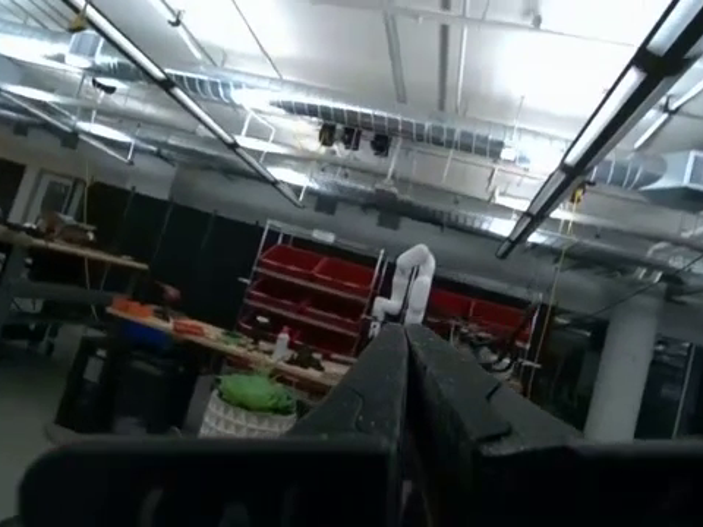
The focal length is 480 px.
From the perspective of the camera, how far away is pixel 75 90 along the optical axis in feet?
13.89

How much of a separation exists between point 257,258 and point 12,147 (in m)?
2.54

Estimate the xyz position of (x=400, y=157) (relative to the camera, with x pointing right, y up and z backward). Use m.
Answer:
(0.425, 0.908, -4.063)

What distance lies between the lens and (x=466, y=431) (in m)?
0.06

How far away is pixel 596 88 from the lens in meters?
2.72

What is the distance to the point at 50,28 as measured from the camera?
362.9 centimetres

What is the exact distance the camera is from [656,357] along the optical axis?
4.14m

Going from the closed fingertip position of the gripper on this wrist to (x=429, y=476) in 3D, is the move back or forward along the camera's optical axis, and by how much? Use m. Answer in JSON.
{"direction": "back", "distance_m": 0.026}

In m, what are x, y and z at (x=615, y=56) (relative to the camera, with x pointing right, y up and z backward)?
(1.410, 1.104, -2.466)

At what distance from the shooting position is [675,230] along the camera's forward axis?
381.7 centimetres

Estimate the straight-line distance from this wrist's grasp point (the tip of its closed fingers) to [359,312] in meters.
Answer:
3.64

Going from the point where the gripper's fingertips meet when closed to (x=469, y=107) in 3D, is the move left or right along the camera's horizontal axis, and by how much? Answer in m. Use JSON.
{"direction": "right", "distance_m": 0.803}

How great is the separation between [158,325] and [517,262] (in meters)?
3.10

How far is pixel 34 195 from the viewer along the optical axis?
4263 millimetres

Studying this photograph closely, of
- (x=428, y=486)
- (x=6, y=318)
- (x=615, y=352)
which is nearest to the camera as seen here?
(x=428, y=486)

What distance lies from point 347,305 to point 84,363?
71.97 inches

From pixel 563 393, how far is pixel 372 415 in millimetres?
4623

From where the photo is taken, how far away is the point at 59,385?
3335 mm

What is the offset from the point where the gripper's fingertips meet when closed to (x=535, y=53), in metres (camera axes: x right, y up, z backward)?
(1.020, 1.199, -2.512)

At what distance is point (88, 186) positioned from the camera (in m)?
4.28

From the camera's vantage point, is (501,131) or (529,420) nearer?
(529,420)

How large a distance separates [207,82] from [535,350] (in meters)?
3.51

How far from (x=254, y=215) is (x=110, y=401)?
2089mm

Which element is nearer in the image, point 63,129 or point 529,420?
point 529,420

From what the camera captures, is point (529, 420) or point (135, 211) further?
point (135, 211)

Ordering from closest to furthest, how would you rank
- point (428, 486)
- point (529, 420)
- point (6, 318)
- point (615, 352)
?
point (529, 420), point (428, 486), point (6, 318), point (615, 352)

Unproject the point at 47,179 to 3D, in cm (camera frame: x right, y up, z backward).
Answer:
(-270.9, 75.1, -430.7)
